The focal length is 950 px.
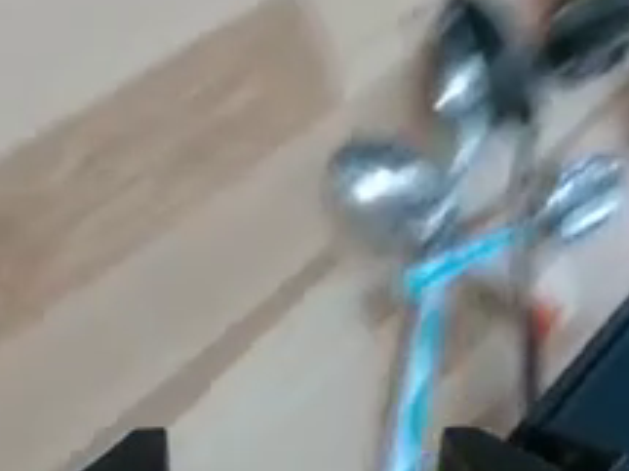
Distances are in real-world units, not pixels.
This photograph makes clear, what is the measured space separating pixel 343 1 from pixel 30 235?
6.00 inches

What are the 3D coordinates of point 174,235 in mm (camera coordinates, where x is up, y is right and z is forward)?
(0, -46, 306)

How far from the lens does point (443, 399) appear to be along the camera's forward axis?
1.351 ft

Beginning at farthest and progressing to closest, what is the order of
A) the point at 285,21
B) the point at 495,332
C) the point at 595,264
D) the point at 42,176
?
the point at 595,264 → the point at 495,332 → the point at 285,21 → the point at 42,176

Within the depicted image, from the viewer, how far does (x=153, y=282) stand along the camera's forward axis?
0.301 metres

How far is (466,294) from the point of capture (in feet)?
1.371

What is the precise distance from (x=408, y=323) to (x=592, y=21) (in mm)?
173

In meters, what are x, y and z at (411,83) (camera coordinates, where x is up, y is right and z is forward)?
(0.059, 0.037, 0.386)

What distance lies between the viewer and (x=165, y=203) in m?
0.302

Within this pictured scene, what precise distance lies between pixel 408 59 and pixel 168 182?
12.7 centimetres

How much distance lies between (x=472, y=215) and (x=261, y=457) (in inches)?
5.77

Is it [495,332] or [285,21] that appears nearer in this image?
[285,21]

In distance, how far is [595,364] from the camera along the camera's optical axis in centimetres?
49.4

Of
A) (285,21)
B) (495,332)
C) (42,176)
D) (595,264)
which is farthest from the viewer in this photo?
(595,264)

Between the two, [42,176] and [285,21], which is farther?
[285,21]

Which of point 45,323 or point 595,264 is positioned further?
point 595,264

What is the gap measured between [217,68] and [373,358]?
0.133m

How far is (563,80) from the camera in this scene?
0.461m

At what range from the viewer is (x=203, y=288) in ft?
1.034

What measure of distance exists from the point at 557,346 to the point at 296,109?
208mm

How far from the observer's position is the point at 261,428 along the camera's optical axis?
0.339 m

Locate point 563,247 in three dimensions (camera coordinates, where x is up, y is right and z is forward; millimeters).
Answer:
(-7, 118, 471)

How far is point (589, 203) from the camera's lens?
0.466 m
